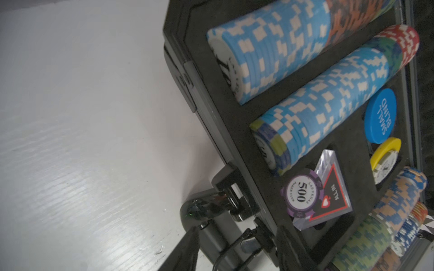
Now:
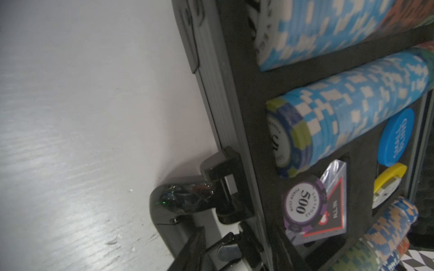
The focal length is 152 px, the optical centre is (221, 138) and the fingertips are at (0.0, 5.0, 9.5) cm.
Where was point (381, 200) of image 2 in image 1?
[383, 174]
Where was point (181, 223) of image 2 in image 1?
[206, 228]
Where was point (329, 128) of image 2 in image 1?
[299, 134]
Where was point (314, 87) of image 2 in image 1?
[284, 103]
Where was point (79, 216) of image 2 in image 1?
[133, 236]
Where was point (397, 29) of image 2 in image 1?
[350, 33]
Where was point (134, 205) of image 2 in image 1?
[169, 220]
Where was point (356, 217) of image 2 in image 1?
[359, 195]
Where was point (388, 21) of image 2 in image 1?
[334, 36]
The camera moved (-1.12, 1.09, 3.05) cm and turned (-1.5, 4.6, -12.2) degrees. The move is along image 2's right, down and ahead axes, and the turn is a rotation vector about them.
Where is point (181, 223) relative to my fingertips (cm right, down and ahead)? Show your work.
In image 1: (206, 228)
Lens distortion: small
Without the rotation = (206, 228) rotated by (1.5, -4.6, 12.2) degrees = (176, 218)
Shift in x = 176 - 181 = -5 px, too small to triangulate
Depth ≈ 11.6 cm
Right of the camera ≈ -3.1 cm
Down from the camera ≈ 6.1 cm
Offset = (right, down, depth) - fingertips = (-3.1, 6.1, 11.6) - (0.0, 5.0, 9.5) = (-3.1, 1.1, 2.1) cm
Between the fingers? no
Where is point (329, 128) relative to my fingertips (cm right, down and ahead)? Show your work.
In image 1: (299, 134)
Lens distortion: small
Without the rotation = (299, 134) rotated by (1.5, -4.6, 12.2) degrees = (284, 145)
Shift in x = 284 - 329 = -45 px
Pixels from centre = 284 - 221 = 63 px
Depth = (focal length · move right - pixels from centre · move ahead) / shift = (152 · (-1.12) - 63 · 3.05) / (-45) = (-170.24 - 192.15) / (-45) = -362.39 / (-45) = 8.1 cm
Right of the camera = (x - centre x) · depth / focal length = (329 - 221) · 8.1 / 152 = 5.8 cm
Down from the camera = (y - centre y) · depth / focal length = (128 - 138) · 8.1 / 152 = -0.5 cm
Offset = (right, down, depth) - fingertips = (5.8, -0.5, 8.1) - (0.0, 5.0, 9.5) = (5.8, -5.5, -1.4) cm
Between the fingers? no
